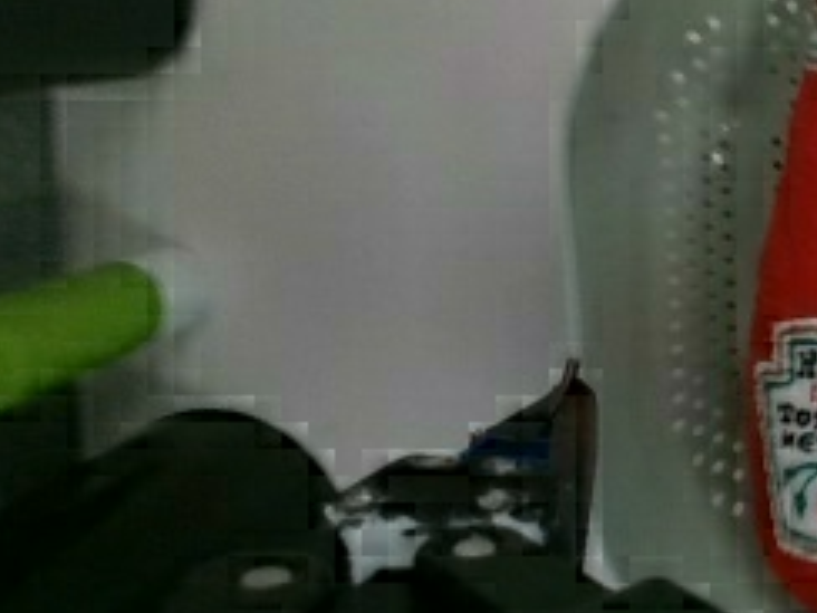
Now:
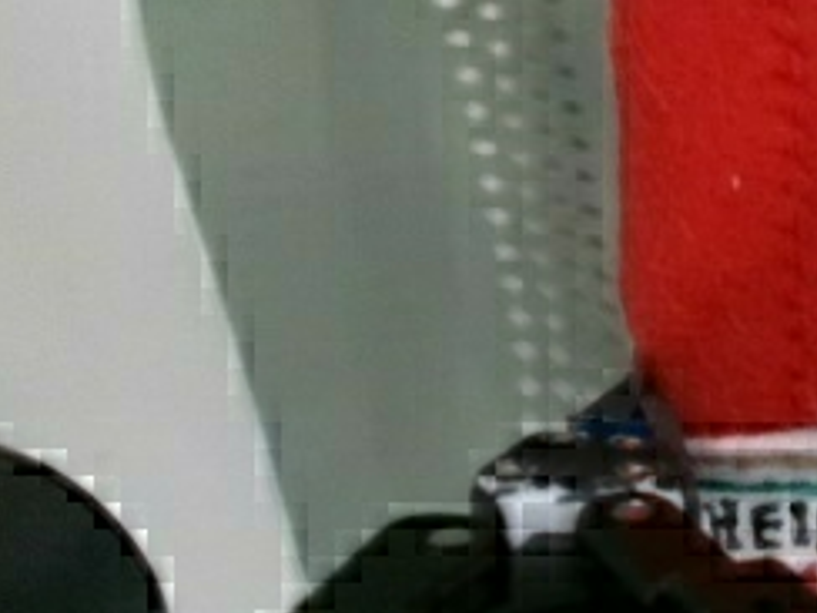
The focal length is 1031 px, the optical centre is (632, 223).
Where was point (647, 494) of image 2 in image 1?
on the gripper
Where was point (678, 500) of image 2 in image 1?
on the gripper
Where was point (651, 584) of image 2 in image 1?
on the gripper
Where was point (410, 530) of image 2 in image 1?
on the gripper
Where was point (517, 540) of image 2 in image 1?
on the gripper
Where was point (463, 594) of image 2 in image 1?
on the gripper
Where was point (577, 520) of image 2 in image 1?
on the gripper
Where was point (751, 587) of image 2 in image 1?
on the gripper
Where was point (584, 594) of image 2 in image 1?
on the gripper
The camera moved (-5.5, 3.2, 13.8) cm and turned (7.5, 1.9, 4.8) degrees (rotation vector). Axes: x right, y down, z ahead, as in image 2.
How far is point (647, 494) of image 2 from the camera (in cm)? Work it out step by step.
Match in image 1: it moves with the camera, so can't triangulate
Estimated depth ≈ 11.3 cm
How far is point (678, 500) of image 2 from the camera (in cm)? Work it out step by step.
Match in image 1: it moves with the camera, so can't triangulate
Estimated depth ≈ 11.5 cm
